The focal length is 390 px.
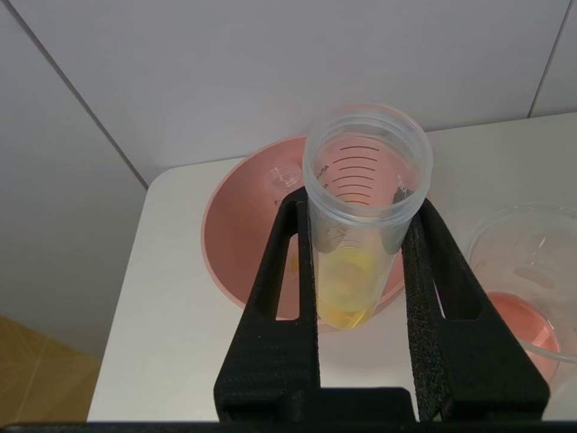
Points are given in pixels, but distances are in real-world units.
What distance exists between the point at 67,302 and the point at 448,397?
0.73m

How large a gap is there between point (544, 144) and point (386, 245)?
1.055 ft

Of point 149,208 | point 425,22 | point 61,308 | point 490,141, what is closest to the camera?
point 425,22

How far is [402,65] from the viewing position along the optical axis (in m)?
0.32

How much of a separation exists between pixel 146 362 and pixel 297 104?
24.6 cm

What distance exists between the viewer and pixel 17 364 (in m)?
1.19

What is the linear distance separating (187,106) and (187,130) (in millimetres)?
29

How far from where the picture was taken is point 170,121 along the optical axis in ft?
1.20

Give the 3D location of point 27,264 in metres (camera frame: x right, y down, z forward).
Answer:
(-0.360, 0.067, 0.568)

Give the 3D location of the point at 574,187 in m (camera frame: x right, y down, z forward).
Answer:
(0.243, -0.024, 0.307)

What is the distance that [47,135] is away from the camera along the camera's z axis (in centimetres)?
37.4

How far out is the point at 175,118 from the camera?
36.2 centimetres

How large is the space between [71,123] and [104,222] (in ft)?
0.52

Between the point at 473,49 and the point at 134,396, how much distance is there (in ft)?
1.24

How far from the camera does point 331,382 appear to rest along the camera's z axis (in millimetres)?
270

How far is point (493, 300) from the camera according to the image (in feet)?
0.87

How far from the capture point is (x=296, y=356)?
0.237 feet

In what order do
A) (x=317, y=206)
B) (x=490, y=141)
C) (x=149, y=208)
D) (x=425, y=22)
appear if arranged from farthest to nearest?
(x=149, y=208)
(x=490, y=141)
(x=425, y=22)
(x=317, y=206)

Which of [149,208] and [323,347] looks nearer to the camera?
[323,347]

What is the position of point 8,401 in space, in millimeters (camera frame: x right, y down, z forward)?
(-769, 510, 1138)

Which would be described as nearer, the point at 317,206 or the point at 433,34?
the point at 317,206

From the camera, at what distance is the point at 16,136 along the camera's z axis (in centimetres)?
37.4

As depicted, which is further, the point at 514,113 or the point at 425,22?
the point at 514,113
